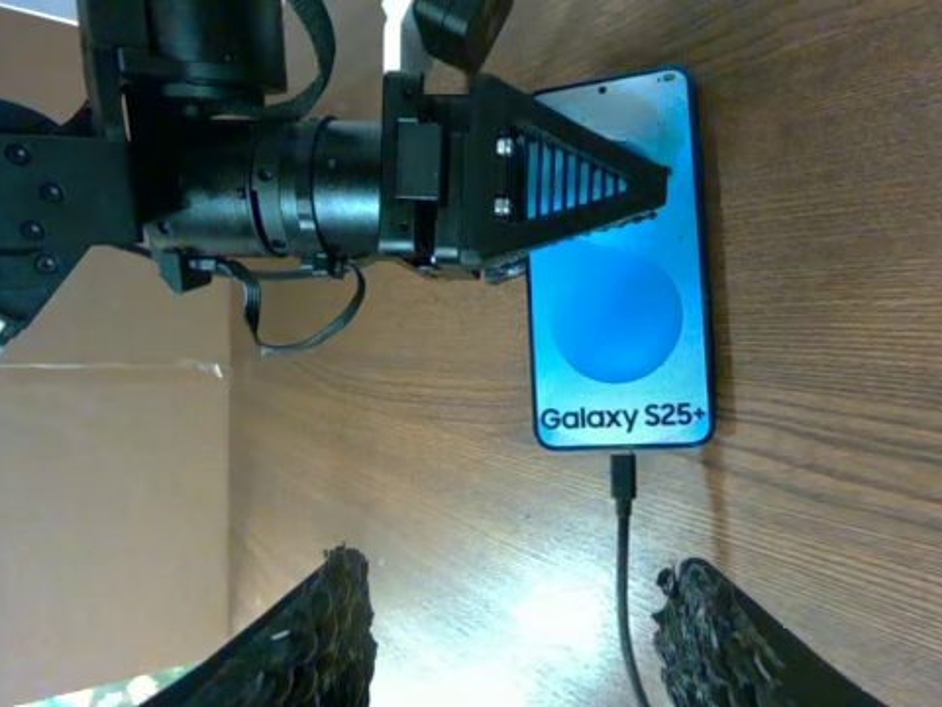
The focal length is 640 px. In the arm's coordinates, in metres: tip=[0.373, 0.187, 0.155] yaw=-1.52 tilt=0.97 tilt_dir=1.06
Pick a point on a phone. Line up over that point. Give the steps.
Phone: pixel (617, 281)
Going straight down, the gripper lands at: (938, 475)
Error right in the image ≈ -0.114 m
Error up in the image ≈ 0.069 m
Image right, in the arm's axes = (cos(yaw), sin(yaw)) = (cos(-1.52), sin(-1.52)) = (0.051, -0.999)
Image up, in the arm's axes = (-sin(yaw), cos(yaw)) = (0.999, 0.051)
Move = error right × image right + error up × image up = -0.114 × (0.051, -0.999) + 0.069 × (0.999, 0.051) = (0.063, 0.117) m
Target = tip + move = (0.373, 0.187) + (0.063, 0.117) = (0.436, 0.304) m
Distance to move = √(0.063² + 0.117²) = 0.133 m
Lined up before the move (within 0.02 m)? 0.133 ≥ 0.02, so no
